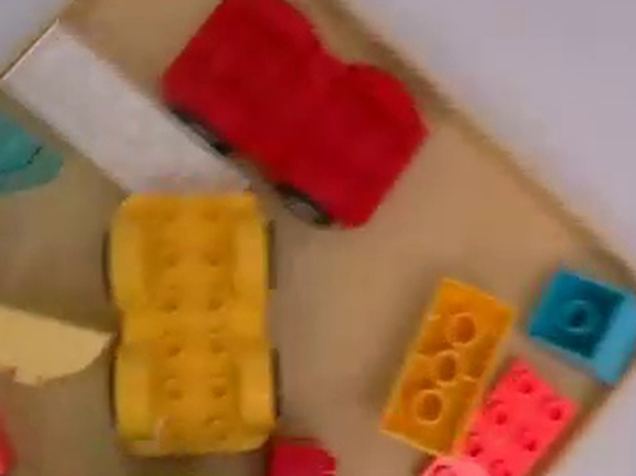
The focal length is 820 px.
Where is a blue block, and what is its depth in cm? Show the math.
Pixel: (590, 319)
Edge pixels: (567, 360), (612, 286)
Size in pixels = sqrt((612 - 567)**2 + (360 - 286)**2) = 87 px
True size ~ 3.5 cm
Distance = focal length * true size / size in pixels = 820 * 3.5 / 87 = 33.0 cm
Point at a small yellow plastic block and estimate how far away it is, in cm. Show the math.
Pixel: (464, 326)
Edge pixels: (413, 443), (481, 292)
Size in pixels = sqrt((481 - 413)**2 + (443 - 292)**2) = 166 px
True size ~ 6.4 cm
Distance = focal length * true size / size in pixels = 820 * 6.4 / 166 = 31.6 cm
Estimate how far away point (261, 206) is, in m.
0.334
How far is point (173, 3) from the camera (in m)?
0.337
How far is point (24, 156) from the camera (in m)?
0.304
